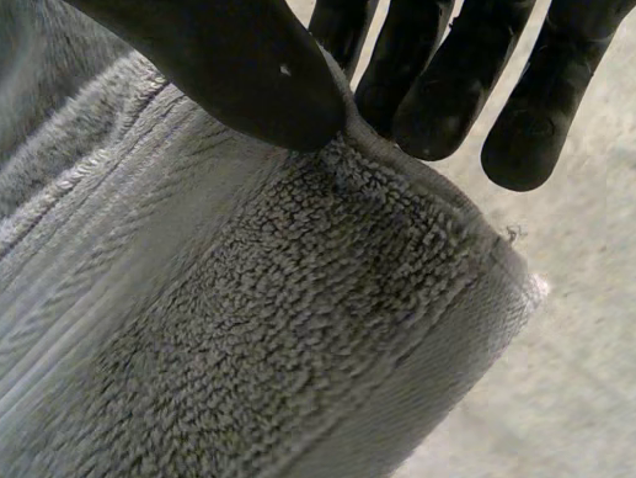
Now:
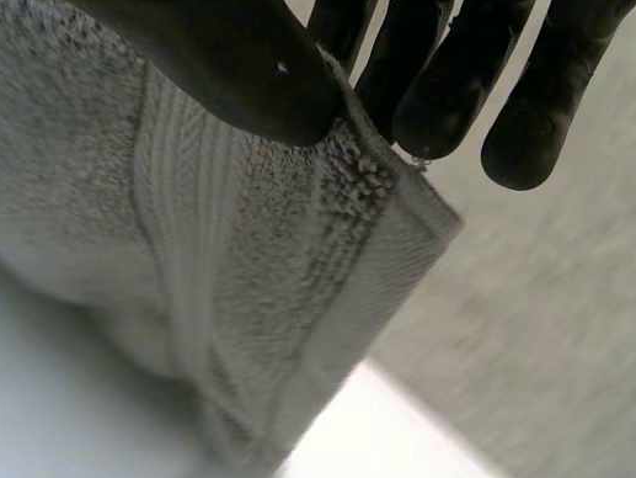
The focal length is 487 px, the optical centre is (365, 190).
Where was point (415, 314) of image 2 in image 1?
[449, 450]
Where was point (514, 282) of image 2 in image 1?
[549, 422]
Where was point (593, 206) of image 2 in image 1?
[626, 346]
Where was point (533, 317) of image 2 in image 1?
[570, 459]
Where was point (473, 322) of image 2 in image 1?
[508, 461]
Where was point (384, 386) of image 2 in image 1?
out of view
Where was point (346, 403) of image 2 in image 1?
out of view
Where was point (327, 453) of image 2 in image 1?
out of view
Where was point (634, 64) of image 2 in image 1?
out of view
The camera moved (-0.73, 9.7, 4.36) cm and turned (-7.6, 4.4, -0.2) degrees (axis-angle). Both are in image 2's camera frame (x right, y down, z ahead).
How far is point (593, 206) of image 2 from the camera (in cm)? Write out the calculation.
In image 1: (626, 346)
Lens distortion: small
With the camera's turn undone = (626, 346) rotated by (7.6, -4.4, 0.2) degrees = (572, 274)
Disparity in y = 274 − 206 = 68 px
Pixels from centre = 274 − 190 = 84 px
Depth = (focal length × move down − pixels from centre × move ahead) / disparity = (487 × 9.7 − 84 × 4.36) / 68 = (4723.9 − 366.24) / 68 = 4357.66 / 68 = 64.1 cm
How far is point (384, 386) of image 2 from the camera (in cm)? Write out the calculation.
In image 1: out of view, so can't triangulate
Estimated depth ≈ 65.7 cm
